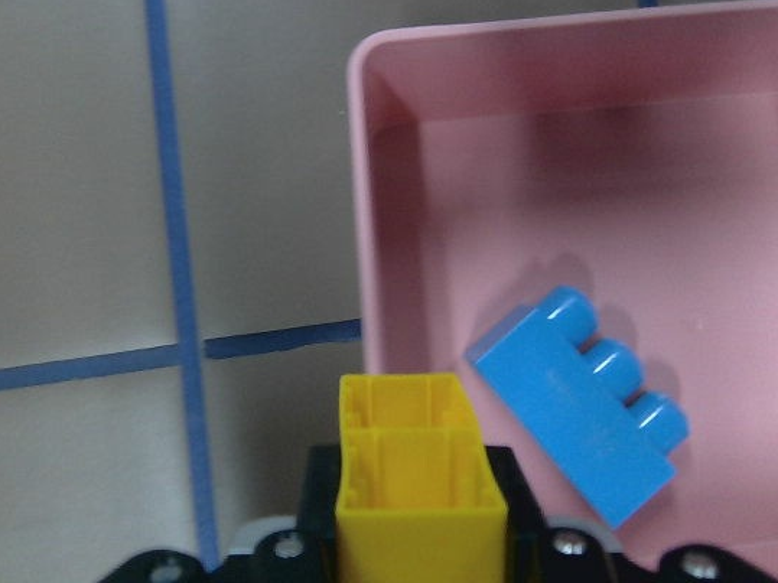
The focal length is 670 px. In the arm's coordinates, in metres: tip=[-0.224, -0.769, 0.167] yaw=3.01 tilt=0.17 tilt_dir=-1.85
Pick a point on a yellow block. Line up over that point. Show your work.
Yellow block: at (422, 521)
Spot straight below the gripper: (417, 478)
Offset right in the picture ≈ -0.003 m
Offset up in the picture ≈ 0.005 m, ignoring height (the point only appears below the landing spot because of the viewpoint)
Picture right, in the arm's axes = (cos(yaw), sin(yaw)) = (cos(3.01), sin(3.01)) = (-0.991, 0.131)
Picture up, in the arm's axes = (-sin(yaw), cos(yaw)) = (-0.131, -0.991)
Move = offset right × picture right + offset up × picture up = -0.003 × (-0.991, 0.131) + 0.005 × (-0.131, -0.991) = (0.002, -0.005) m
New position = tip + move = (-0.224, -0.769) + (0.002, -0.005) = (-0.222, -0.774) m
Length of the move = √(0.002² + (-0.005)²) = 0.005 m
Already lined up (within 0.02 m)? 0.005 < 0.02, so yes
